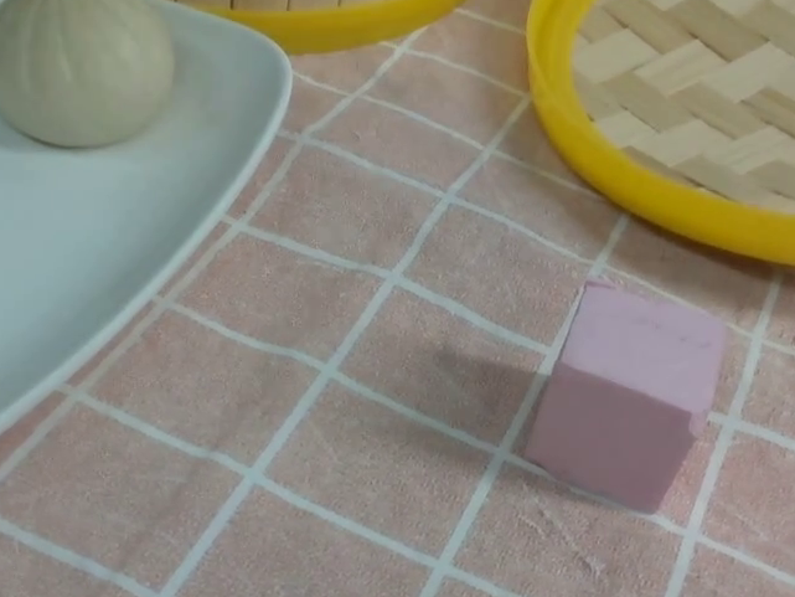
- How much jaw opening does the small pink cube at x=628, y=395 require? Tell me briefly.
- It's about 3.5cm across.
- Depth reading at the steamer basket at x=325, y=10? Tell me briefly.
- Roughly 38.0cm.
